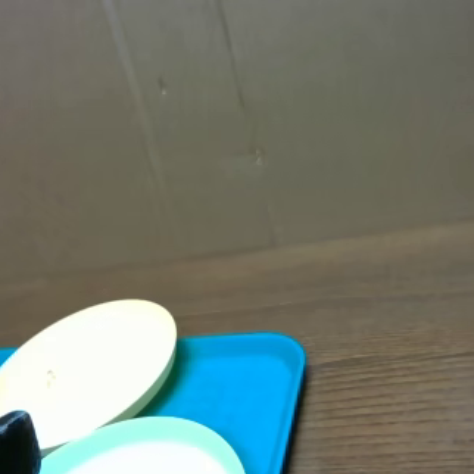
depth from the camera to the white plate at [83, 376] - 46.0 cm
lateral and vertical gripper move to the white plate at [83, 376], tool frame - left by 17.6 cm / down by 21.9 cm
